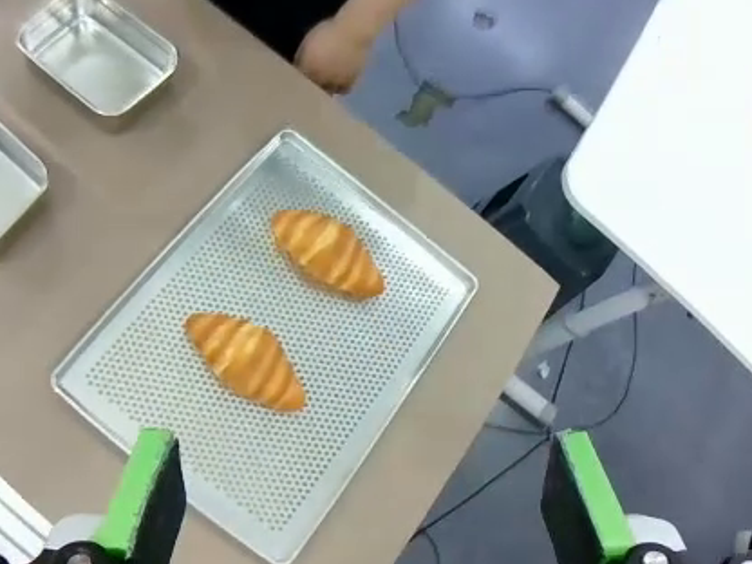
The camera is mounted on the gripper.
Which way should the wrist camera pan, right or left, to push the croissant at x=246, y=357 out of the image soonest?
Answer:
right
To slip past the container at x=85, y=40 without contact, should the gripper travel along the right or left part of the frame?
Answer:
right
